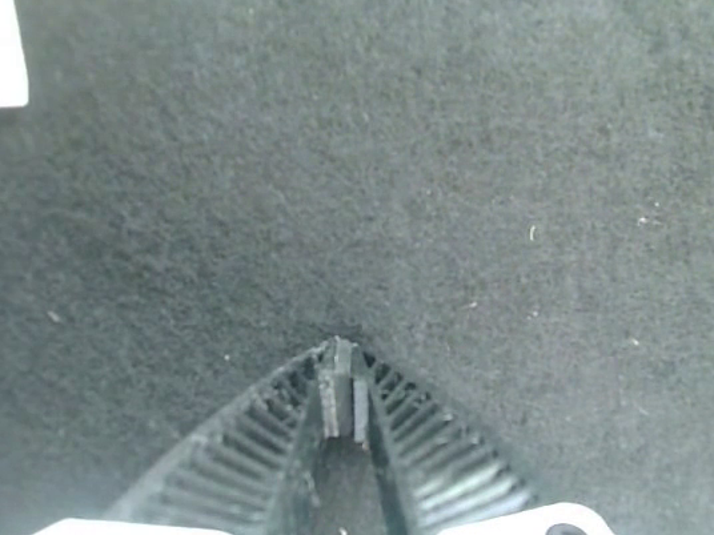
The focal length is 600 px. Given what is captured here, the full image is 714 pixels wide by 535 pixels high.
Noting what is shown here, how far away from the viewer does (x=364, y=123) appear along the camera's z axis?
12.3 cm

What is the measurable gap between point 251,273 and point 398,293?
3.2cm

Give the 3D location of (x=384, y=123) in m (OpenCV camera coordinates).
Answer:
(0.006, -0.030, 0.123)

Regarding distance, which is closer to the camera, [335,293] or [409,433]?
[409,433]

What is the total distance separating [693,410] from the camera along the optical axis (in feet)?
0.424

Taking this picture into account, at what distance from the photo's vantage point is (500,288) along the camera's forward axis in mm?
127

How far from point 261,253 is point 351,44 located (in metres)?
0.047

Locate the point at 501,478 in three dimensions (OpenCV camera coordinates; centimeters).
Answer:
(2.2, 3.2, 9.2)

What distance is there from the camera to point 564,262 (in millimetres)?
127

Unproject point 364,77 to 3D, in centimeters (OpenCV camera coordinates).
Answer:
(0.1, -3.9, 12.3)

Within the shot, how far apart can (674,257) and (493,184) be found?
0.042 m

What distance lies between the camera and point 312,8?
121 mm

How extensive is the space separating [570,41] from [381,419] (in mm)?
85

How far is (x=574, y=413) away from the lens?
13.1 cm

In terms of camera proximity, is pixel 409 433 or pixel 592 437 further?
pixel 592 437

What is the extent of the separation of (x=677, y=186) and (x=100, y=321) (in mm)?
124

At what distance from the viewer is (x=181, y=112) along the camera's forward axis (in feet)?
0.414

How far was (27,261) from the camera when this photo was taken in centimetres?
12.8

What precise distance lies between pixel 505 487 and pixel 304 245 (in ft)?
0.207

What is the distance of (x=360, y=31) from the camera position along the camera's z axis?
0.122 meters
